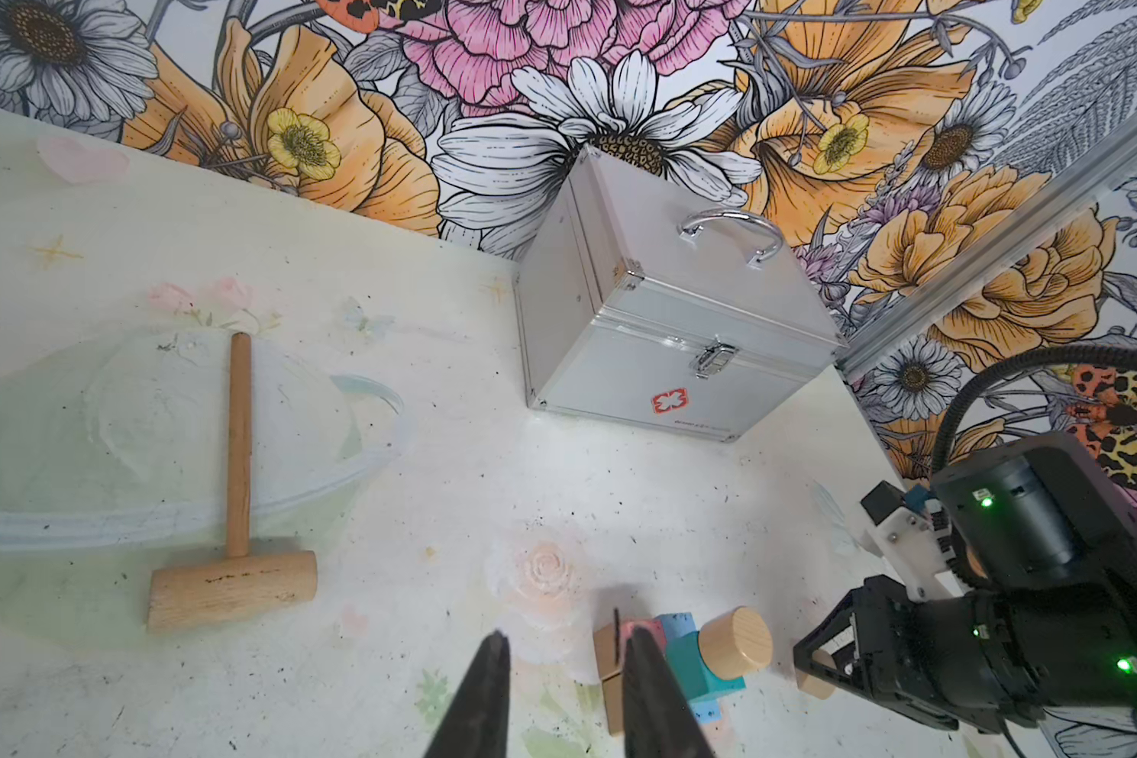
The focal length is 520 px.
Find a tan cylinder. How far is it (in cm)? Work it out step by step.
Position in the image: (733, 637)
Opposite edges: (703, 660), (768, 629)
Apparent span = √((768 − 703)² + (660 − 629)²) = 72 px
True span ≈ 3.9 cm
Distance from the camera = focal length × true span ÷ apparent span = 520 × 3.9 ÷ 72 = 28.2 cm
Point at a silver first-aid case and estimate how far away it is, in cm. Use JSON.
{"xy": [676, 324], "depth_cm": 40.1}
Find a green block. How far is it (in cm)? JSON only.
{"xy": [702, 687], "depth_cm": 28.9}
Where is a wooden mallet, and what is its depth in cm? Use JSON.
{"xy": [234, 588], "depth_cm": 26.0}
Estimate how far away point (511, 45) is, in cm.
42.6
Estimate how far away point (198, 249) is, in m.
0.393
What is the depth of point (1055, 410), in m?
0.650
